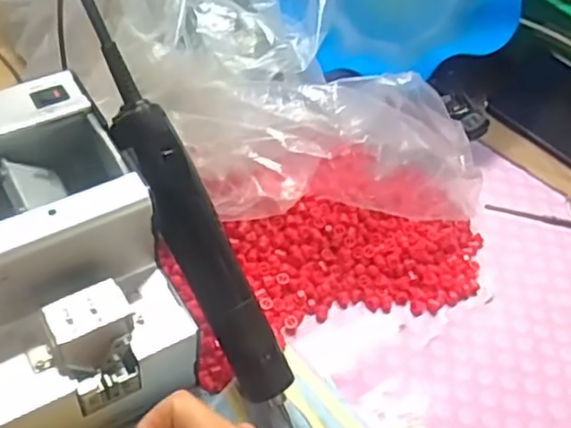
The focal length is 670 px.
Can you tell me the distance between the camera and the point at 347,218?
0.54 metres

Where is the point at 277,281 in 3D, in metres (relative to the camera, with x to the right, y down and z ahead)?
(-0.006, 0.051, 0.504)

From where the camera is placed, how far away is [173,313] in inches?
15.83

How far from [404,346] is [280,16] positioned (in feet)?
0.95

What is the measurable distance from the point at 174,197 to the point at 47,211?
0.08 meters

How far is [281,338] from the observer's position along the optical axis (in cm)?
48.6

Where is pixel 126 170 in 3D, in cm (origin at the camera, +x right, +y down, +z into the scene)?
(-9.4, -2.6, 39.1)

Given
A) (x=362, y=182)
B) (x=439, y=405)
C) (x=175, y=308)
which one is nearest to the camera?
(x=175, y=308)

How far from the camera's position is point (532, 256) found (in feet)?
1.88

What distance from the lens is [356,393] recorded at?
468 millimetres

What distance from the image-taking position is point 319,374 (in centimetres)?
47.7

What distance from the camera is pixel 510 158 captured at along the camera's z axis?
2.178 ft

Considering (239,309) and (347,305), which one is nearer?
(239,309)

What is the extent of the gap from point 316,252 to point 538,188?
9.72 inches

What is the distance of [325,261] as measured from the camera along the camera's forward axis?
523mm

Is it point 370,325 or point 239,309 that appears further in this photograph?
point 370,325

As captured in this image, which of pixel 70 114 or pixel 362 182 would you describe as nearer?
pixel 70 114

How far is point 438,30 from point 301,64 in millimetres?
224

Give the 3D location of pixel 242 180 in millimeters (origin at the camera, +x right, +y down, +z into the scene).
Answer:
(-34, -26, 520)

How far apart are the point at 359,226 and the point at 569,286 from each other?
0.18 metres

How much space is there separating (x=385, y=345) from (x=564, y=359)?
0.14m

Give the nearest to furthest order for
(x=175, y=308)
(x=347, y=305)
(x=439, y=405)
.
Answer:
(x=175, y=308) < (x=439, y=405) < (x=347, y=305)

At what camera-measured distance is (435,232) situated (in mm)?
558
